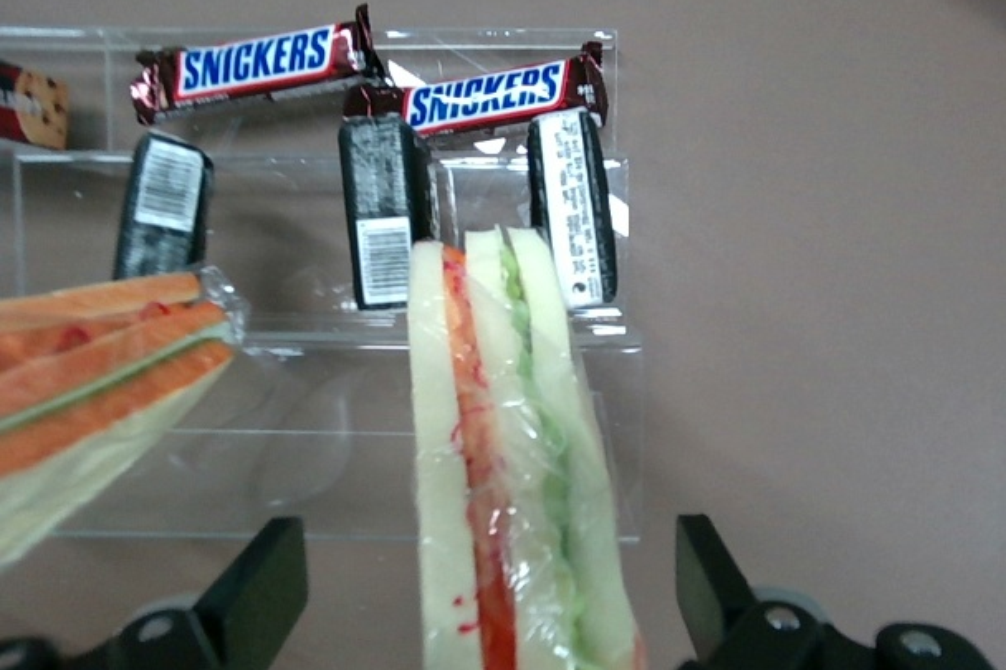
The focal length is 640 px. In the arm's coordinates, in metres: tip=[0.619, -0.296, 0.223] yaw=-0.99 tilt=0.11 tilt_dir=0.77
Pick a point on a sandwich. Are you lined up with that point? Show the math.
Sandwich: at (512, 483)
Spot straight below the gripper: (496, 522)
Error right in the picture ≈ 0.004 m
Error up in the picture ≈ 0.007 m
Picture right, in the arm's axes = (cos(yaw), sin(yaw)) = (cos(-0.99), sin(-0.99)) = (0.549, -0.836)
Picture up, in the arm's axes = (-sin(yaw), cos(yaw)) = (0.836, 0.549)
Move = error right × picture right + error up × picture up = 0.004 × (0.549, -0.836) + 0.007 × (0.836, 0.549) = (0.008, 0.000) m
New position = tip + move = (0.619, -0.296) + (0.008, 0.000) = (0.627, -0.296) m
Distance to move = √(0.008² + 0.000²) = 0.008 m
Lined up (within 0.02 m)? 0.008 < 0.02, so yes
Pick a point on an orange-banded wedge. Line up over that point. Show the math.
Orange-banded wedge: at (101, 387)
Spot straight below the gripper: (496, 522)
Error right in the picture ≈ -0.121 m
Error up in the picture ≈ 0.030 m
Picture right, in the arm's axes = (cos(yaw), sin(yaw)) = (cos(-0.99), sin(-0.99)) = (0.549, -0.836)
Picture up, in the arm's axes = (-sin(yaw), cos(yaw)) = (0.836, 0.549)
Move = error right × picture right + error up × picture up = -0.121 × (0.549, -0.836) + 0.030 × (0.836, 0.549) = (-0.041, 0.118) m
New position = tip + move = (0.619, -0.296) + (-0.041, 0.118) = (0.578, -0.178) m
Distance to move = √((-0.041)² + 0.118²) = 0.125 m
Lined up already (within 0.02 m)? 0.125 ≥ 0.02, so no
